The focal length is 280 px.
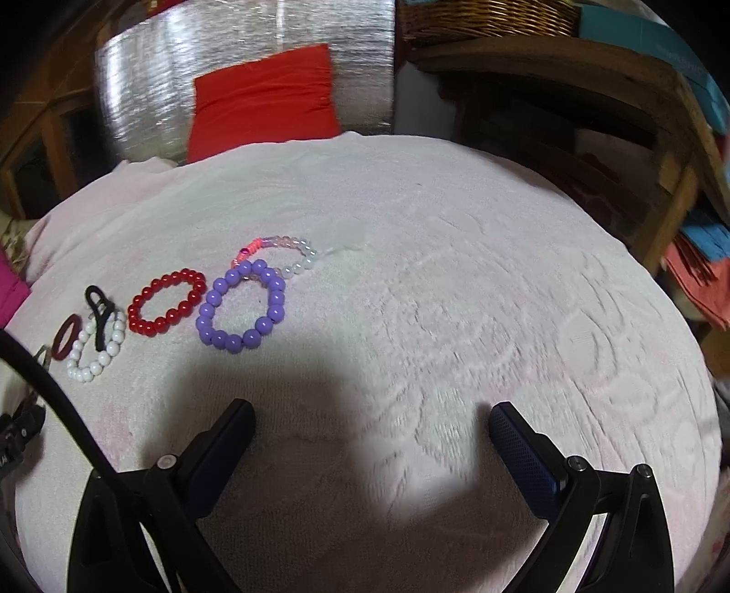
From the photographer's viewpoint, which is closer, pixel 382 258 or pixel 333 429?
pixel 333 429

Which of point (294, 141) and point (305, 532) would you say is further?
point (294, 141)

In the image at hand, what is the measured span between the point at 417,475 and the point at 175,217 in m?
0.34

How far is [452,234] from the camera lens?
0.20 m

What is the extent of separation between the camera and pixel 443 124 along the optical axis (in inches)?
30.60

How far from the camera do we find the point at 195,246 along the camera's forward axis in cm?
19.6

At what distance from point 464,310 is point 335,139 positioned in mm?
464

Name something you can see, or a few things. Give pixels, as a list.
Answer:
- purple bead bracelet (208, 314)
- red bead bracelet (160, 325)
- pink-and-clear bracelet (297, 269)

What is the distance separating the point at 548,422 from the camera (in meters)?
0.10

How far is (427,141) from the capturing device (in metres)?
0.45

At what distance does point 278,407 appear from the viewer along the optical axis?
111mm

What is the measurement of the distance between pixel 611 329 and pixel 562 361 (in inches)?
2.59

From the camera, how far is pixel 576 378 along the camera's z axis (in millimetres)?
118

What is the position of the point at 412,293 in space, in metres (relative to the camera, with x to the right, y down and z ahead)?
(0.024, -0.016, 0.159)

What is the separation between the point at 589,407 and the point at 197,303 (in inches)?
8.99

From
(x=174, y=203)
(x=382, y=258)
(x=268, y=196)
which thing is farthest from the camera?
(x=174, y=203)

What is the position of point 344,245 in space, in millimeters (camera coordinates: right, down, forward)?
(-18, -53, 190)

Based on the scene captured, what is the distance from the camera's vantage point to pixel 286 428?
10.5 centimetres
